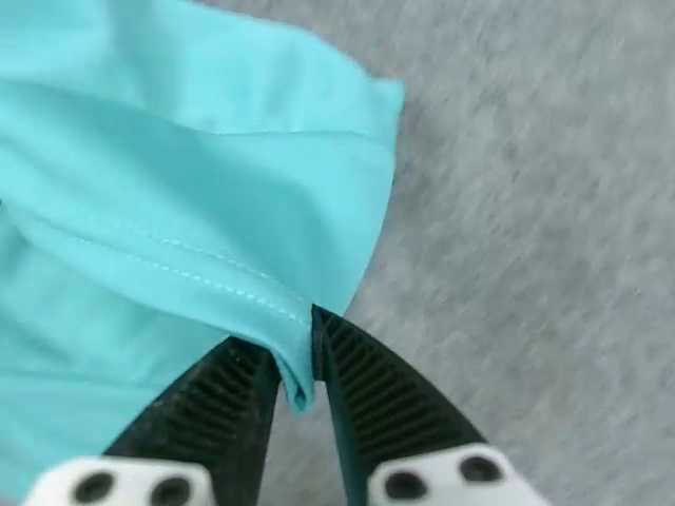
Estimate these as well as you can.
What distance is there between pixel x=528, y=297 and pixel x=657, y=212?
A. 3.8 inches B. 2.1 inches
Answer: A.
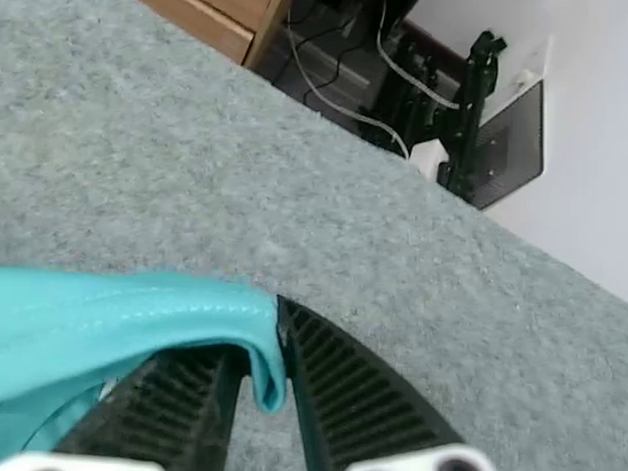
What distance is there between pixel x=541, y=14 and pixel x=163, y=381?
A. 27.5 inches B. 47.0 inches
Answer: B.
